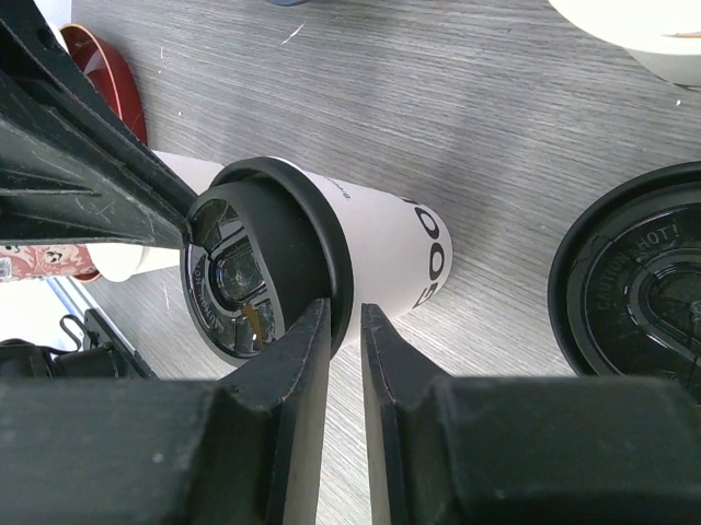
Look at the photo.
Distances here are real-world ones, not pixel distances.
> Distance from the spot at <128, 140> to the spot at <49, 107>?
about 2.6 centimetres
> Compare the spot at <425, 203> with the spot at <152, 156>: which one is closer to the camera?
the spot at <152, 156>
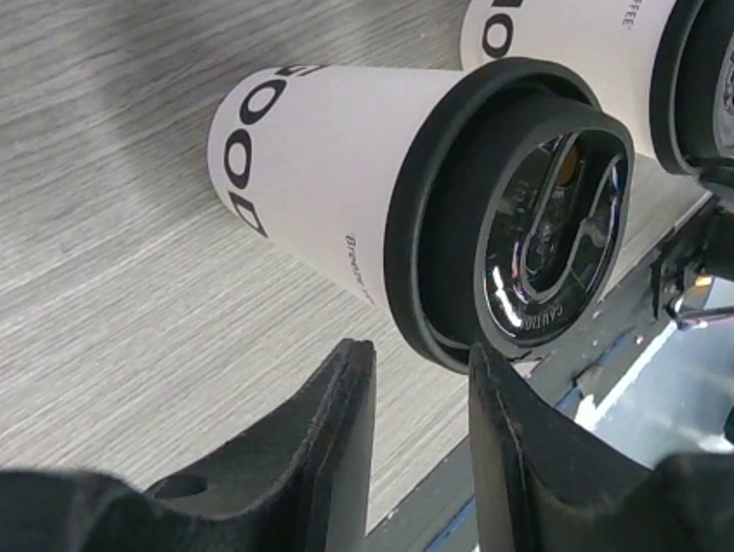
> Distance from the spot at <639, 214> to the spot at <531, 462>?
about 48.4 centimetres
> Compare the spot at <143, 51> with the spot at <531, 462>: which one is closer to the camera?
the spot at <531, 462>
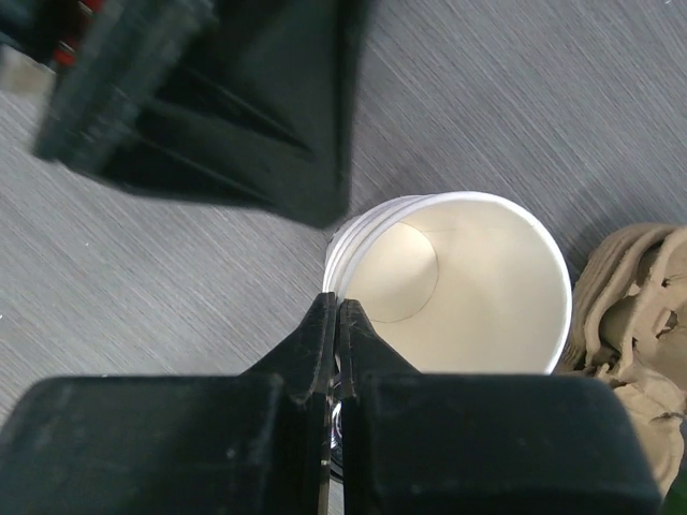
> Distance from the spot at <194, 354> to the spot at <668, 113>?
about 39.8 centimetres
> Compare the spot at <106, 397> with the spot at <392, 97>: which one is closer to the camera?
the spot at <106, 397>
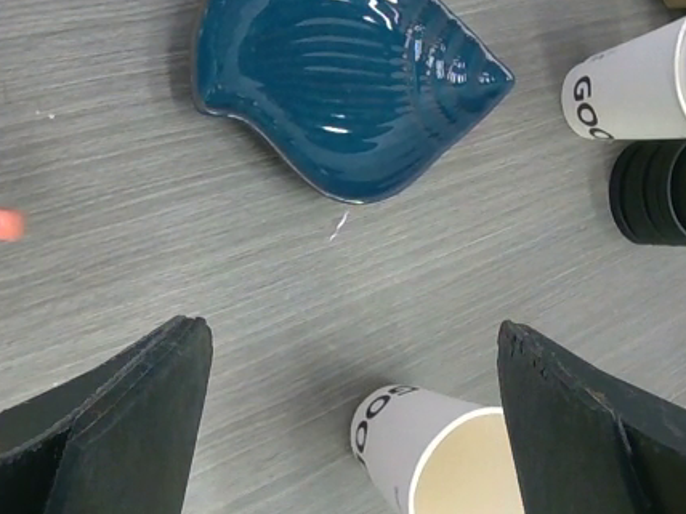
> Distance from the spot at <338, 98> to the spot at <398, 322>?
about 15.3 centimetres
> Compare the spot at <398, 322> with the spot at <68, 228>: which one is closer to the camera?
the spot at <68, 228>
